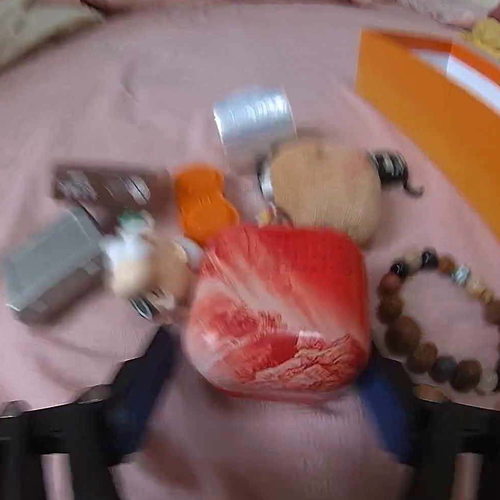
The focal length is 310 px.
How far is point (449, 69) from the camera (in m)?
0.255
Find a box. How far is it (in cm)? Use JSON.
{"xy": [488, 158], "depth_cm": 14.0}
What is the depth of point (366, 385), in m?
0.088
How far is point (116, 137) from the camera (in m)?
0.209
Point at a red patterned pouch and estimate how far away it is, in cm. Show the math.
Pixel: (277, 309)
Opposite edges: (188, 307), (369, 318)
Span in pixels = sqrt((369 - 188)^2 + (318 - 307)^2) = 181 px
Real span: about 5.1 cm
Distance = focal length * real span / span in pixels = 310 * 5.1 / 181 = 8.7 cm
